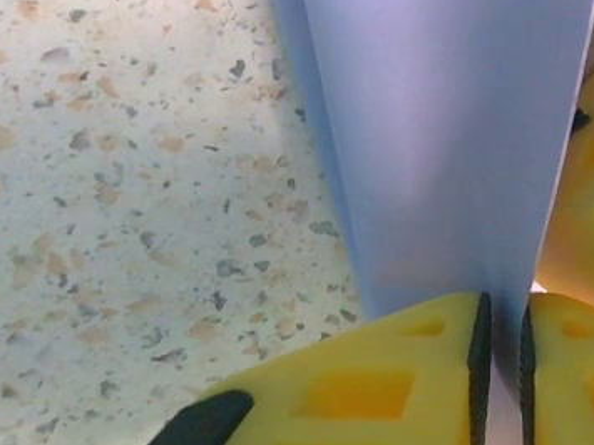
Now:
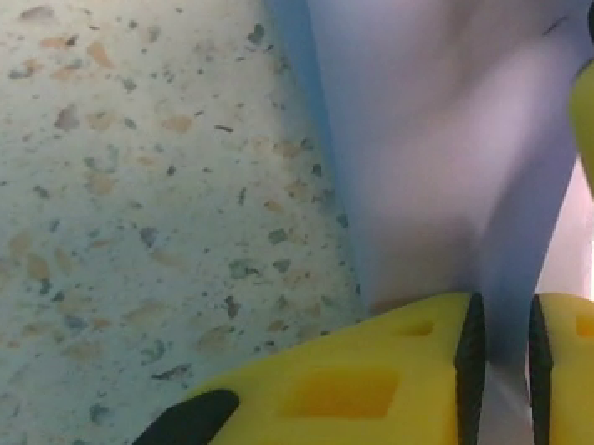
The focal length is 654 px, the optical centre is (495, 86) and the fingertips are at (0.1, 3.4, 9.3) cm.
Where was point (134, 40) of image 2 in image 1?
[135, 75]
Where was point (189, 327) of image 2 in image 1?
[183, 317]
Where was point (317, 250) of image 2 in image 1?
[292, 252]
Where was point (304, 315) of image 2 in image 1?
[281, 309]
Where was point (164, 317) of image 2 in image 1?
[162, 308]
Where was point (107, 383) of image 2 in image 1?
[114, 363]
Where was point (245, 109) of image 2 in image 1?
[228, 132]
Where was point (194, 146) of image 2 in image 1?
[186, 163]
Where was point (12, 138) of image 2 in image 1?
[36, 156]
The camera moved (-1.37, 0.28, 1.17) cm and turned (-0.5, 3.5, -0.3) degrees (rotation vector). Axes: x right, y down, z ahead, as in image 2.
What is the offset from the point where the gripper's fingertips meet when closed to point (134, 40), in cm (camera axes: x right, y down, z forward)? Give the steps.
Same point in image 1: (135, 75)
Lens distortion: small
Without the rotation = (135, 75) rotated by (0.5, -3.5, 0.3) degrees = (81, 67)
Disparity in x = 81 − 134 = -53 px
Pixels from centre = 81 − 495 = -414 px
Depth = (focal length × move right − pixels from centre × move ahead) ÷ disparity = (654 × (-1.37) − (-414) × 1.17) ÷ (-53) = (-895.98 − (-484.38)) ÷ (-53) = -411.6 ÷ (-53) = 7.8 cm
Right of the camera = (x − centre x) × depth ÷ focal length = (134 − 495) × 7.8 ÷ 654 = -4.3 cm
Down from the camera = (y − centre y) × depth ÷ focal length = (40 − 86) × 7.8 ÷ 654 = -0.5 cm
From the fingertips = (right, down, depth) − fingertips = (-4.3, -0.5, 7.8) − (0.1, 3.4, 9.3) = (-4.4, -3.9, -1.5) cm
Between the fingers? no
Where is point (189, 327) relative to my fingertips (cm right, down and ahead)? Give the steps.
Same point in image 1: (183, 317)
Lens distortion: small
Without the rotation = (183, 317) rotated by (0.5, -3.5, 0.3) degrees = (132, 316)
Disparity in x = 132 − 189 = -57 px
Pixels from centre = 132 − 495 = -363 px
Depth = (focal length × move right − pixels from centre × move ahead) ÷ disparity = (654 × (-1.37) − (-363) × 1.17) ÷ (-57) = (-895.98 − (-424.71)) ÷ (-57) = -471.27 ÷ (-57) = 8.3 cm
Right of the camera = (x − centre x) × depth ÷ focal length = (189 − 495) × 8.3 ÷ 654 = -3.9 cm
Down from the camera = (y − centre y) × depth ÷ focal length = (327 − 86) × 8.3 ÷ 654 = 3.1 cm
From the fingertips = (right, down, depth) − fingertips = (-3.9, 3.1, 8.3) − (0.1, 3.4, 9.3) = (-4.0, -0.3, -1.0) cm
Between the fingers? maybe
